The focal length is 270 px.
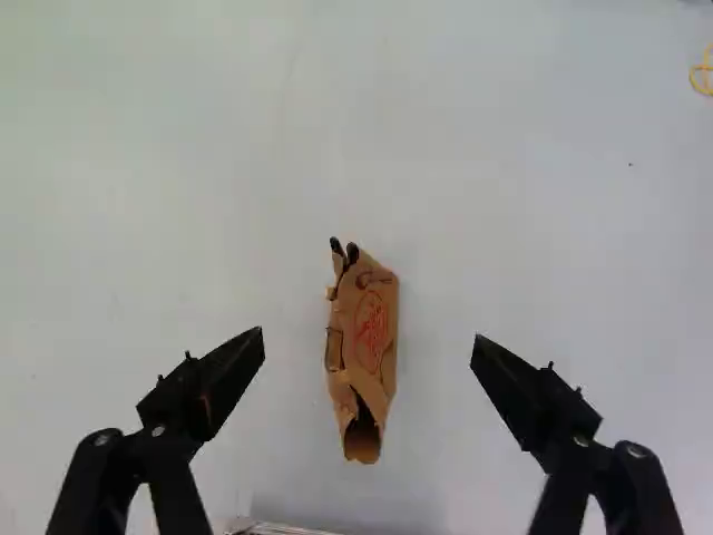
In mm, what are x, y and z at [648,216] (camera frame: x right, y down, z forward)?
(919, -203, 836)

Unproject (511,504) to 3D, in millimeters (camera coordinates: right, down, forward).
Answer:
(391, 600, 696)

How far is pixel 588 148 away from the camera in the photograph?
871 millimetres

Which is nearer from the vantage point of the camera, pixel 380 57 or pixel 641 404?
pixel 641 404

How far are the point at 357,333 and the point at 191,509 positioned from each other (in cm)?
43.2

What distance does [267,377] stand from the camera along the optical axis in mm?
737

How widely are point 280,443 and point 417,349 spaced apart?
0.448 m

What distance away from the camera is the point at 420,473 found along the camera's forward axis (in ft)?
2.313

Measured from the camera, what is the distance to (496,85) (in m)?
0.904

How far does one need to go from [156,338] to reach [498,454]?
99.9cm

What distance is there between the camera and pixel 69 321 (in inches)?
28.96

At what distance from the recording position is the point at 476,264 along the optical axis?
801mm

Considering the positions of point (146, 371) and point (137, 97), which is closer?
point (146, 371)

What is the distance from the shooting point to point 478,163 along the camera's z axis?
2.806 ft

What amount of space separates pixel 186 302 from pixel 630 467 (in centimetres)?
90.7

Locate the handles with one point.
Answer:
[351,253]

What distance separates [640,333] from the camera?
77.5 centimetres
